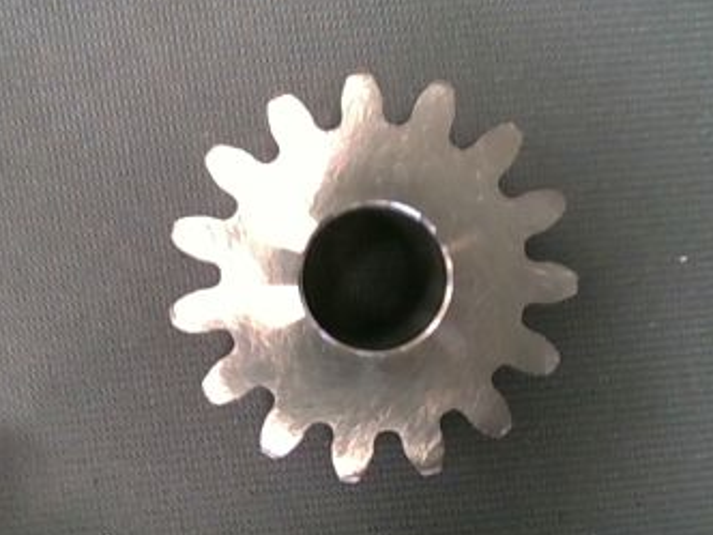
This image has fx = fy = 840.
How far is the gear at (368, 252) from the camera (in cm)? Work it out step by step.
Physical size ≈ 4.5 cm
Opposite edges: (350, 77), (388, 429)
Apparent size = √((388 - 350)² + (429 - 77)²) = 354 px
Depth = focal length · physical size / apparent size = 840 · 4.5 / 354 = 10.7 cm
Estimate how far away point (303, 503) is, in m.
0.112
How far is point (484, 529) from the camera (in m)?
0.114
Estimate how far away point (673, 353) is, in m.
0.114
